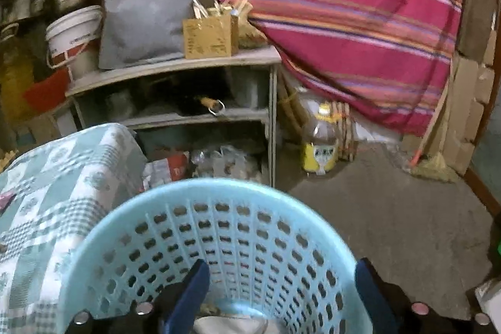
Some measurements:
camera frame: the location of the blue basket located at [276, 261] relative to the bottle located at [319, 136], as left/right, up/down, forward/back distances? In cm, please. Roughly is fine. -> 17 cm left, 33 cm down, 70 cm back
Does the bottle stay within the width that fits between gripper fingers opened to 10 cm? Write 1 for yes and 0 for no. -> 0
